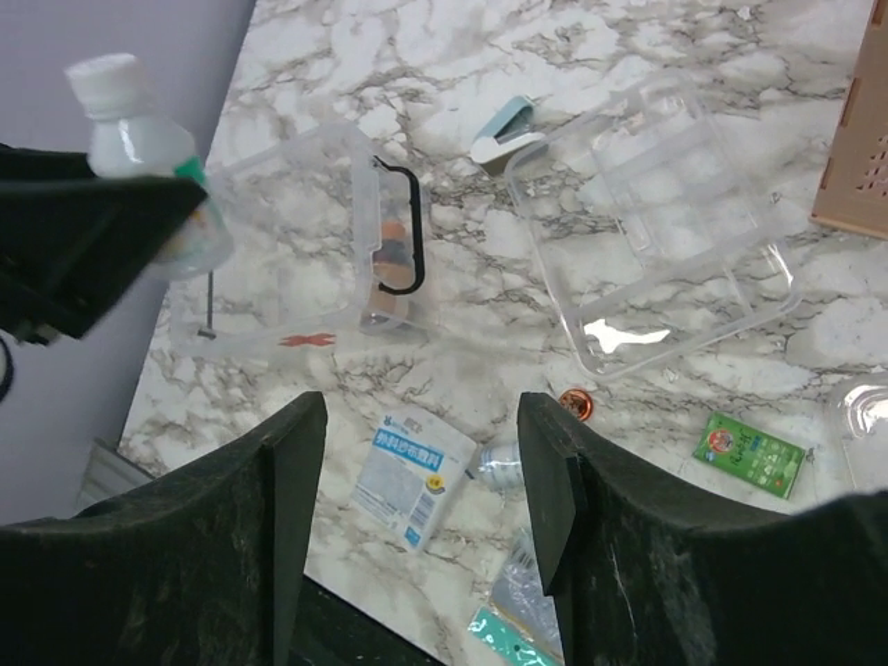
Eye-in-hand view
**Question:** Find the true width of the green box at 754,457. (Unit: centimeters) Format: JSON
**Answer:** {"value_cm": 3.2}

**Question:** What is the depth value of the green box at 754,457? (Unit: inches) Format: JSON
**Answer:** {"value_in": 13.5}

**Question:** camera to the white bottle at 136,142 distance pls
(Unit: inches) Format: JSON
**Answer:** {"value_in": 9.3}

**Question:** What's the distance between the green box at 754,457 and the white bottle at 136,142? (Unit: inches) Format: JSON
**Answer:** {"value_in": 15.0}

